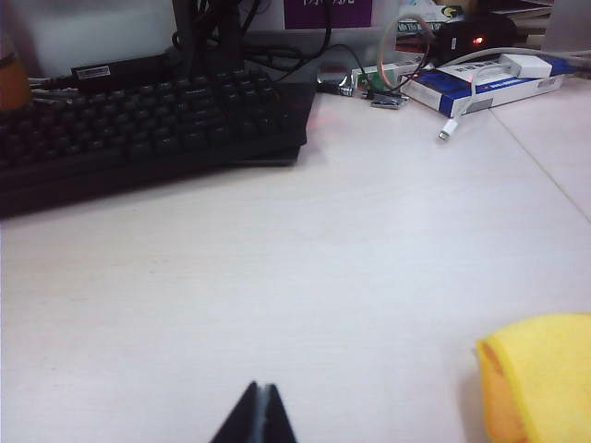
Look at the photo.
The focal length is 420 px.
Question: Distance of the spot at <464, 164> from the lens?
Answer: 40.3 cm

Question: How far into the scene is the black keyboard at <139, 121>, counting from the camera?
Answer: 40.5 cm

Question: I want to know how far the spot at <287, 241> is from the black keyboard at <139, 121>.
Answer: 20.1 cm

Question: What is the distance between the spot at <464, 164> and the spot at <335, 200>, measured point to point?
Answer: 13.8 cm

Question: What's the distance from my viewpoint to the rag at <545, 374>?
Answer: 19.8 cm

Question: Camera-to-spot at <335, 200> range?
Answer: 36.4 cm

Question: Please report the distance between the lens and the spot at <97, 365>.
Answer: 24.3 cm

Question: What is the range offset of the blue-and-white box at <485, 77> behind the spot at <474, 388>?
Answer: 30.1 cm

